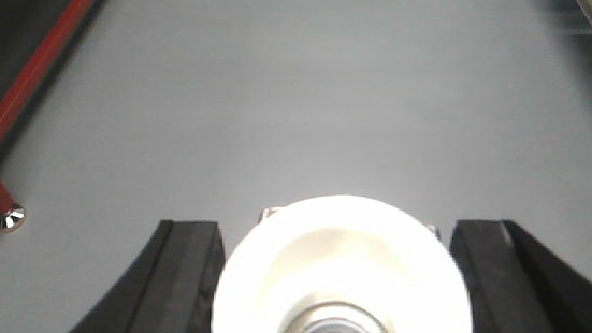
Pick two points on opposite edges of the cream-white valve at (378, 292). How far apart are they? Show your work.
Actual span ≈ 4.8 cm
Endpoints: (216, 292), (466, 292)
Span in the image = 466 - 216 = 250 px
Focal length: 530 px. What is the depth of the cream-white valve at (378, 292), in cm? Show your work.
Depth = focal length · actual span / span in the image = 530 · 4.8 / 250 = 10.2 cm
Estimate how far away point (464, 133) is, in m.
1.612
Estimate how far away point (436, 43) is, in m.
1.910
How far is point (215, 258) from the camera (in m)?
0.115
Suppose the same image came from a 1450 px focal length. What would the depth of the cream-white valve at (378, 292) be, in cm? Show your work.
Depth = focal length · actual span / span in the image = 1450 · 4.8 / 250 = 27.8 cm
